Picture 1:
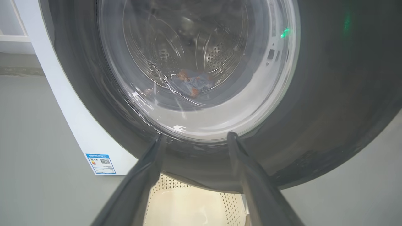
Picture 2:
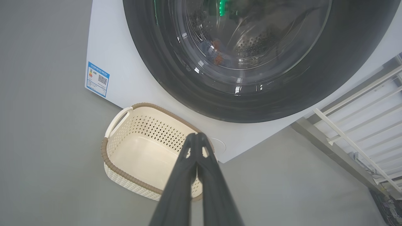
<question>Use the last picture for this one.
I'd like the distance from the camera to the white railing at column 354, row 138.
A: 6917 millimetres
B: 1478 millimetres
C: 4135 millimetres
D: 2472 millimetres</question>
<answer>B</answer>
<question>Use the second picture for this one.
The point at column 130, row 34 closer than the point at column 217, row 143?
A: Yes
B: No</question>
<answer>A</answer>
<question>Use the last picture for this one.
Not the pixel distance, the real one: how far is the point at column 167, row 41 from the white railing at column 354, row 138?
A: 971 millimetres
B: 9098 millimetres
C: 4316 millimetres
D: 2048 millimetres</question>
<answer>D</answer>
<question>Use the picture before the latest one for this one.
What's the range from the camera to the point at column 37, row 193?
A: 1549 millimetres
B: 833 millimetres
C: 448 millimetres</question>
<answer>C</answer>
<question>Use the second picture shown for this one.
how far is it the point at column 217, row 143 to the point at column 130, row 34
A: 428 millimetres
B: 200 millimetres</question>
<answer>A</answer>
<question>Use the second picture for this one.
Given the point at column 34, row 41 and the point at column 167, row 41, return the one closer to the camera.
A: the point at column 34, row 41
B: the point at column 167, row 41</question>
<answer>B</answer>
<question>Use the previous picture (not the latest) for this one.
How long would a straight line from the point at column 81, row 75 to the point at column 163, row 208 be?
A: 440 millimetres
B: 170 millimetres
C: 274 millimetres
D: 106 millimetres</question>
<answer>A</answer>
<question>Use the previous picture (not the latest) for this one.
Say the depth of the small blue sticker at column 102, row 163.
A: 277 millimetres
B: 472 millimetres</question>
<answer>B</answer>
